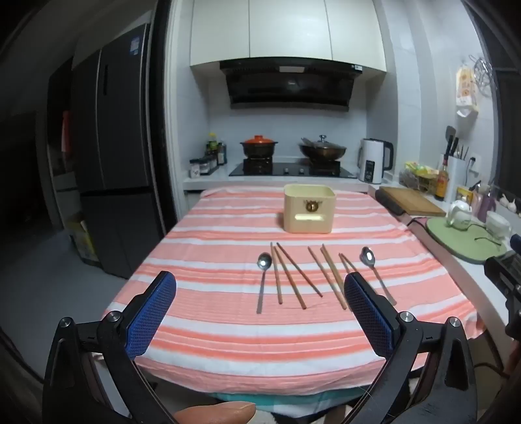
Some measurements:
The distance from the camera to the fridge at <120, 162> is 988 millimetres.
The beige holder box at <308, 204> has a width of 157 millimetres.
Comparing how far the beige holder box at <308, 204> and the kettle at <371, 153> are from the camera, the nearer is the beige holder box.
